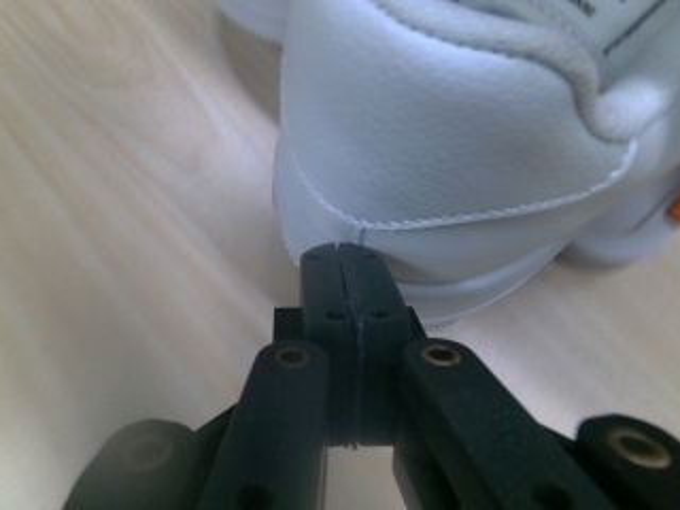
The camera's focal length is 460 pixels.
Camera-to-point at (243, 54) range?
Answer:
approximately 8.1 inches
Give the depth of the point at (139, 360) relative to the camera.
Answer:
approximately 6.4 inches
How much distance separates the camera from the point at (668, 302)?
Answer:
approximately 6.9 inches
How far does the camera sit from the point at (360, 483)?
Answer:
approximately 6.1 inches
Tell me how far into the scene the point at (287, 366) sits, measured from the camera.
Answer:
approximately 2.7 inches
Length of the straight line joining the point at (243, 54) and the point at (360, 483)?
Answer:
approximately 7.1 inches
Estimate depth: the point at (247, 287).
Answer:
approximately 6.8 inches
